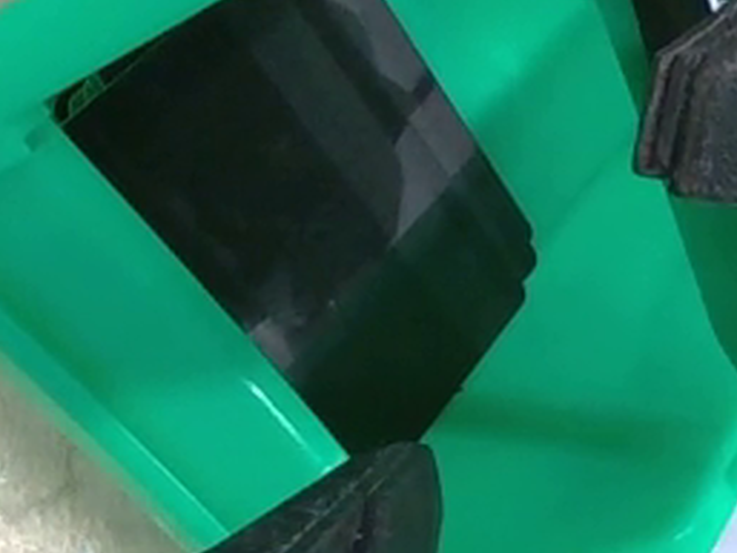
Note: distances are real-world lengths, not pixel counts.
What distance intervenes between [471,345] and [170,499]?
0.264ft

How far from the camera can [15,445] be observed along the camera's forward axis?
21.1 centimetres

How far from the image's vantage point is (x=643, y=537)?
189 millimetres

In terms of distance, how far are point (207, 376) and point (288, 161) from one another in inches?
2.22

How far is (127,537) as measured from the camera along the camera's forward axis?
0.222 m

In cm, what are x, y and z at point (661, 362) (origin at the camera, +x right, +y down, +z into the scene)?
(5.3, 1.6, 22.0)

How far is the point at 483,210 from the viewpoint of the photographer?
0.255m

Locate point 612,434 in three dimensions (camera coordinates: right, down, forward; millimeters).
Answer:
(42, 27, 213)

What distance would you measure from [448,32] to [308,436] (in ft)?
0.345

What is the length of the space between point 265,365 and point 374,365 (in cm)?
5.6

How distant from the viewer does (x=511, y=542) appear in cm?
20.5

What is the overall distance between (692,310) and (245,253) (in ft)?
0.264

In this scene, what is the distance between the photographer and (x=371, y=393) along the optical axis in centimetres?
23.9

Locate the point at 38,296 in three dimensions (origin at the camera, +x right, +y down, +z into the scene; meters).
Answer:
(-0.040, 0.003, 0.174)

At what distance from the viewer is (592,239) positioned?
265 mm

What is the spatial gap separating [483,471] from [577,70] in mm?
104

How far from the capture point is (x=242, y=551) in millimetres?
112

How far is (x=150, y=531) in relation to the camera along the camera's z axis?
0.224m
